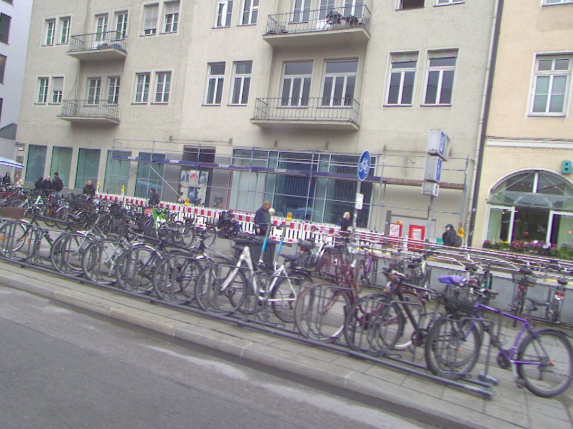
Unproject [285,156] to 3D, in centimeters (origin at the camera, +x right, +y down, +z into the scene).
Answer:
(-8, -269, 2266)

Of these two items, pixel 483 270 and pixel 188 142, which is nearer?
pixel 483 270

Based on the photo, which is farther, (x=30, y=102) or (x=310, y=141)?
(x=30, y=102)

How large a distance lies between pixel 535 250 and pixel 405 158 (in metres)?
5.75

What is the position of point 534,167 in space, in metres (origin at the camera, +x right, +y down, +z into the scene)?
(8.98, -1.64, 17.85)

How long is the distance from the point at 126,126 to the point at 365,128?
47.2ft

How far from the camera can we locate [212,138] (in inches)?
953

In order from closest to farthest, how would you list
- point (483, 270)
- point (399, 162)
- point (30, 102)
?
point (483, 270), point (399, 162), point (30, 102)

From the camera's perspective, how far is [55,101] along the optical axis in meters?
30.7

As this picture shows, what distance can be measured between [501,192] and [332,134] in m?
7.19

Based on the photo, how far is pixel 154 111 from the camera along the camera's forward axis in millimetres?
26131

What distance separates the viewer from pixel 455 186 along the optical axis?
59.5 ft

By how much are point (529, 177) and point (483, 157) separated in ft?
5.76

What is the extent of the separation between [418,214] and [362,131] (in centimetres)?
421

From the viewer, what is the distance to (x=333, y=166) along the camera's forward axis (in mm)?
21262

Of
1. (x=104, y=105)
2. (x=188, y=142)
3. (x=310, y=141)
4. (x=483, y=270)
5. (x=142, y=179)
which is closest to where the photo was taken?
(x=483, y=270)

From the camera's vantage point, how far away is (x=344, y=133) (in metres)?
21.1

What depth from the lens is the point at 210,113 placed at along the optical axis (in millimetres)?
24357

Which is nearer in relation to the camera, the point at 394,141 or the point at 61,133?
the point at 394,141

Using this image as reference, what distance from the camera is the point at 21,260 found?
7.77 metres

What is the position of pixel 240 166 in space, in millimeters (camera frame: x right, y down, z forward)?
(-2192, -2223, 22152)

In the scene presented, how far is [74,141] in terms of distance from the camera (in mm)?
28971

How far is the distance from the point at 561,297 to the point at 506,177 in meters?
10.9
